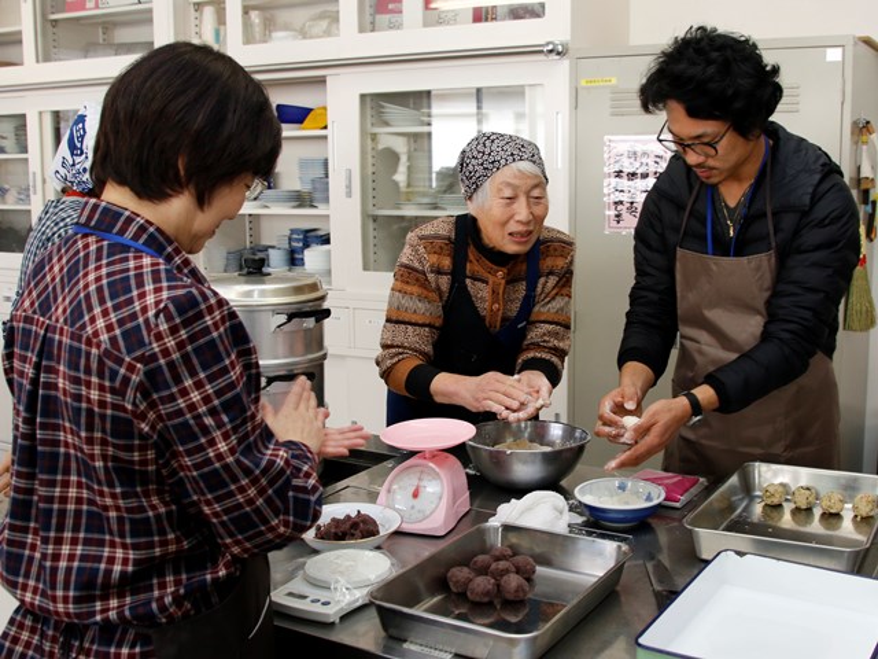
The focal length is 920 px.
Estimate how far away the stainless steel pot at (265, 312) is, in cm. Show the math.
Edges: (211, 286), (323, 286)
Physical size ≈ 29.8 cm
Apparent size = 323 − 211 = 112 px
Depth = focal length × physical size ÷ apparent size = 920 × 29.8 ÷ 112 = 244.8 cm
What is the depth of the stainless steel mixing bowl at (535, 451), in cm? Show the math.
Edges: (465, 445), (587, 445)
Physical size ≈ 24.8 cm
Apparent size = 587 − 465 = 122 px
Depth = focal length × physical size ÷ apparent size = 920 × 24.8 ÷ 122 = 187.0 cm
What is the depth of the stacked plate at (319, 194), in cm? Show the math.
Edges: (319, 177), (320, 207)
Physical size ≈ 14.1 cm
Apparent size = √((320 − 319)² + (207 − 177)²) = 30 px
Depth = focal length × physical size ÷ apparent size = 920 × 14.1 ÷ 30 = 432.4 cm
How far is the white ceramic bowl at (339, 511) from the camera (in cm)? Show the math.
Edges: (303, 534), (398, 528)
Physical size ≈ 17.5 cm
Apparent size = √((398 − 303)² + (534 − 528)²) = 95 px
Depth = focal length × physical size ÷ apparent size = 920 × 17.5 ÷ 95 = 169.5 cm
